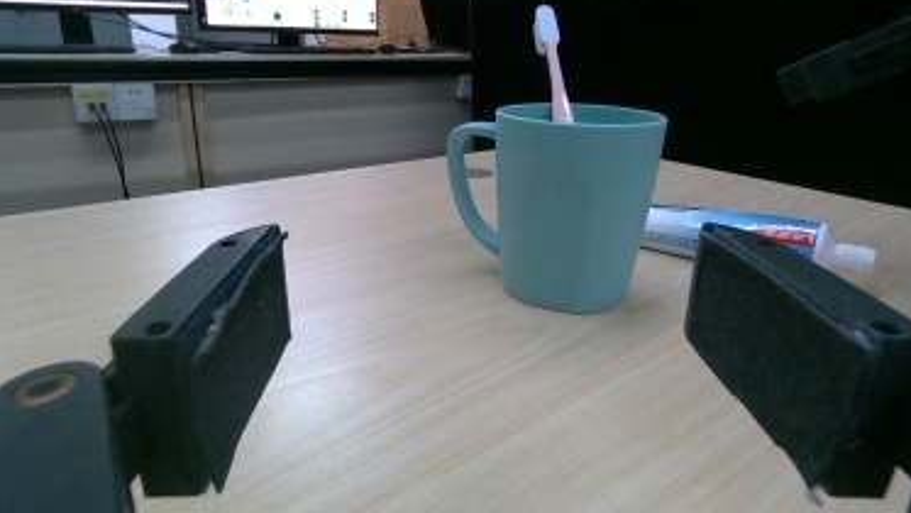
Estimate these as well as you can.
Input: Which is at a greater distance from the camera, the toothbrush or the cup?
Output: The toothbrush
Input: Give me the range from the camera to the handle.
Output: Approximately 30.1 cm
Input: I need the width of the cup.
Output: Approximately 11.1 cm
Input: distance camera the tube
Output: Approximately 35.2 cm
